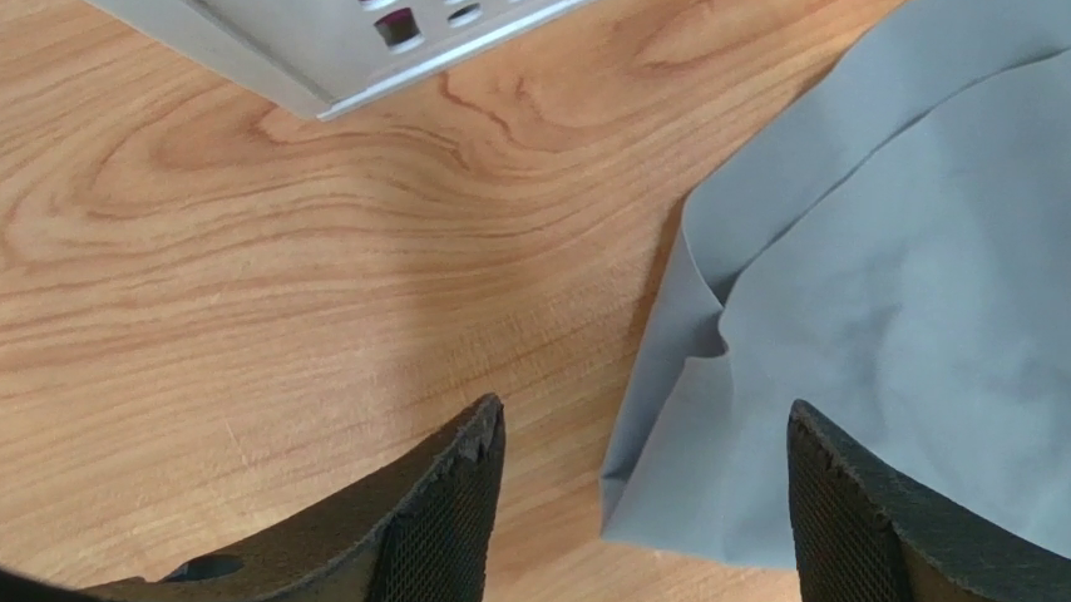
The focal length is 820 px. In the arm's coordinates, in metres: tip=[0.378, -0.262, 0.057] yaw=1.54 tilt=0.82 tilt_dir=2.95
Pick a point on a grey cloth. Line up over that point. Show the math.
Grey cloth: pixel (1062, 248)
Spot straight below the gripper: (612, 384)
Offset right in the picture ≈ 0.117 m
Offset up in the picture ≈ 0.034 m
Picture right, in the arm's axes = (cos(yaw), sin(yaw)) = (cos(1.54), sin(1.54)) = (0.031, 1.000)
Picture up, in the arm's axes = (-sin(yaw), cos(yaw)) = (-1.000, 0.031)
Move = offset right × picture right + offset up × picture up = 0.117 × (0.031, 1.000) + 0.034 × (-1.000, 0.031) = (-0.030, 0.118) m
New position = tip + move = (0.378, -0.262) + (-0.030, 0.118) = (0.348, -0.144) m
Distance to move = √((-0.030)² + 0.118²) = 0.122 m
Lined up before the move (within 0.02 m)? 0.122 ≥ 0.02, so no
